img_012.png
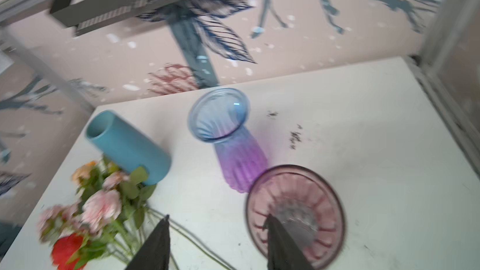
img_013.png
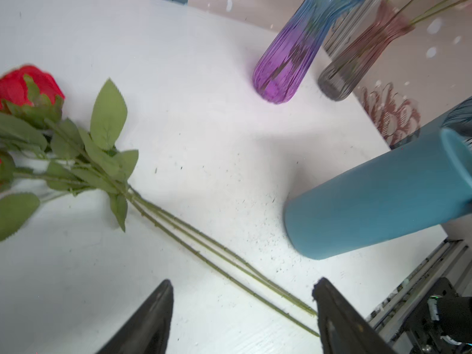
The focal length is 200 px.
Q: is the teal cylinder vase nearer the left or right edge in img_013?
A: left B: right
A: B
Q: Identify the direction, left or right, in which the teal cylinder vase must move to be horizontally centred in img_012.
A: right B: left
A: A
